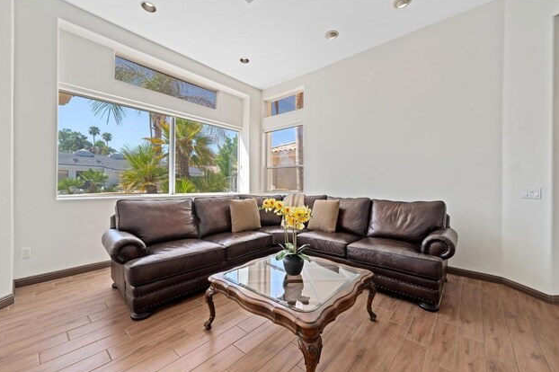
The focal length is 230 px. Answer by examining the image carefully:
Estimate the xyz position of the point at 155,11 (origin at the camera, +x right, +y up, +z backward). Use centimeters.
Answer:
(-151, 212, -279)

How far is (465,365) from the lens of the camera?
1378 mm

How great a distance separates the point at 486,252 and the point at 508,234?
304 millimetres

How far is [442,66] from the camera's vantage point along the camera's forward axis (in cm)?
292

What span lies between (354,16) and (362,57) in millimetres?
847

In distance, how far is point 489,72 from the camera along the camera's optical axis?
103 inches

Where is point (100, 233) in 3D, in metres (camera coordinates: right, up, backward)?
(-2.35, -0.62, -3.00)

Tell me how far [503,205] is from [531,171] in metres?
0.43

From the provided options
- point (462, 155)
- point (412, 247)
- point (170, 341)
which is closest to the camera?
point (170, 341)

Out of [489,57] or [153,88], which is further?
[153,88]

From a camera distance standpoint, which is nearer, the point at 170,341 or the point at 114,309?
the point at 170,341

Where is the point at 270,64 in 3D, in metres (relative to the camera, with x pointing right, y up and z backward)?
(-0.17, 2.14, -4.02)

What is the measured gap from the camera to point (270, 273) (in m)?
1.83

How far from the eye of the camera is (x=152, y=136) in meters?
3.63

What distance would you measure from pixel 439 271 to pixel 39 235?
411cm

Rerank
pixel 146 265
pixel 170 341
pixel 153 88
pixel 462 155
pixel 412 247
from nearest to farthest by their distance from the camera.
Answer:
pixel 170 341
pixel 146 265
pixel 412 247
pixel 462 155
pixel 153 88

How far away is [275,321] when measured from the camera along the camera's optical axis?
1.31 m

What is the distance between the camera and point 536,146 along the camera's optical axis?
2303 millimetres

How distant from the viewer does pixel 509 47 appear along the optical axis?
2.50m

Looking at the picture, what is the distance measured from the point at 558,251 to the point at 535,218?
0.33m

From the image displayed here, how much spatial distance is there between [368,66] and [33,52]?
4.20m

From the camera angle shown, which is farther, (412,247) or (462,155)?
(462,155)

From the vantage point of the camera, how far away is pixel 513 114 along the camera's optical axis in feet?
8.06
